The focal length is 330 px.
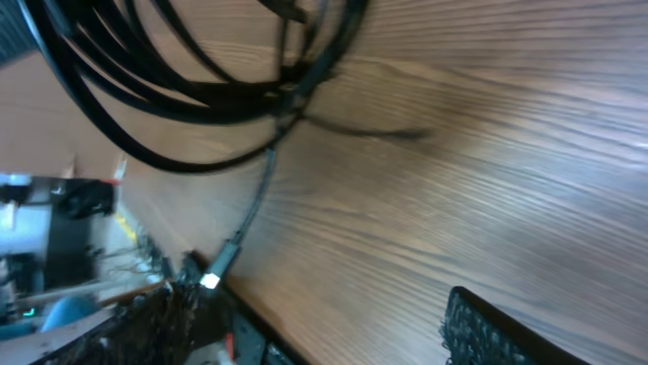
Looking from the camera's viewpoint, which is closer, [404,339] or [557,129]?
[557,129]

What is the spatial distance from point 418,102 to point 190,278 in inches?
18.02

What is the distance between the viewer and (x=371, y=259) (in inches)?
13.84

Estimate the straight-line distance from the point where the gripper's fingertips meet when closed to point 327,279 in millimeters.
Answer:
307

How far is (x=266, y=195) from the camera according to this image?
0.467m

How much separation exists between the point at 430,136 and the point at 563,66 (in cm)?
11.2

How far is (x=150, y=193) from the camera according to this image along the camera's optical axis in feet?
2.406

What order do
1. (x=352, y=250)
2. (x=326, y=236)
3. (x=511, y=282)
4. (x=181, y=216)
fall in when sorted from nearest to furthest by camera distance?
(x=511, y=282) → (x=352, y=250) → (x=326, y=236) → (x=181, y=216)

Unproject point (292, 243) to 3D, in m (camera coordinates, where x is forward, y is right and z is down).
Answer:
(0.431, -0.038, 0.082)

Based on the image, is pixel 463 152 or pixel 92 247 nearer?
pixel 463 152

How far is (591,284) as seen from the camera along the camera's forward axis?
0.232 m

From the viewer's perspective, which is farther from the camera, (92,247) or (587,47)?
(92,247)

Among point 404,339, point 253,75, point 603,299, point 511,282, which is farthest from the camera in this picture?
point 253,75

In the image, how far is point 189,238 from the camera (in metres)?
0.611

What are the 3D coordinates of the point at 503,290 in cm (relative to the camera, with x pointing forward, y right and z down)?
(26.8, 15.0, 9.0)

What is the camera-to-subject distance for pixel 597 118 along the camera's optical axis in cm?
23.2

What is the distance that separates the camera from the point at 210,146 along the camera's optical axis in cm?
57.0

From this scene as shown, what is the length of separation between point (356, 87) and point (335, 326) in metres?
0.275

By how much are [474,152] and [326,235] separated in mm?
189

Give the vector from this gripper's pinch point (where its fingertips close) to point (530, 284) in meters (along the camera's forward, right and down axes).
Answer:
(0.161, 0.164, 0.046)

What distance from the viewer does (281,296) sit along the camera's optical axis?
0.442 metres

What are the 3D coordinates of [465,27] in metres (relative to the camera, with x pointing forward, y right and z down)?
(0.294, 0.130, -0.137)

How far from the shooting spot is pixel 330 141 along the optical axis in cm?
39.3

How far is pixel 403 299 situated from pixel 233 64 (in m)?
0.431

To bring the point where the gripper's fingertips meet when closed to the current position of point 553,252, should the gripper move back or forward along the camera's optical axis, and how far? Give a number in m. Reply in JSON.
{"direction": "forward", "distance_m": 0.152}

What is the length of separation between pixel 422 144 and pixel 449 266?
0.379ft

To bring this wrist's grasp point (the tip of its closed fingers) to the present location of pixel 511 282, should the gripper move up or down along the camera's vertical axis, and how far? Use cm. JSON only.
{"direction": "down", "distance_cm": 4.7}
